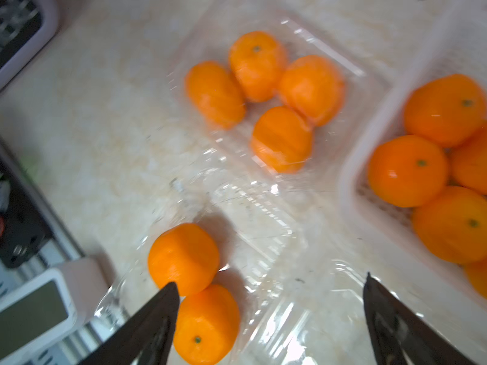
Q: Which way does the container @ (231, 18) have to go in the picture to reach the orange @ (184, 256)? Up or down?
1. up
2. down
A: 2
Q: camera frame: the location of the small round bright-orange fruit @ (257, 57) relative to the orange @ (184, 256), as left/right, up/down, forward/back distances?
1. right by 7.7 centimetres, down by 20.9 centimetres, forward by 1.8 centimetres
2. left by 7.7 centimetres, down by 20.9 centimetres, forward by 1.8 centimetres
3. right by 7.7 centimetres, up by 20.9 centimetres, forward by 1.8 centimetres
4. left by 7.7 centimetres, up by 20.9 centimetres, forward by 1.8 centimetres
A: 3
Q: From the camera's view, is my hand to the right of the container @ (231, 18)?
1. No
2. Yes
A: 2
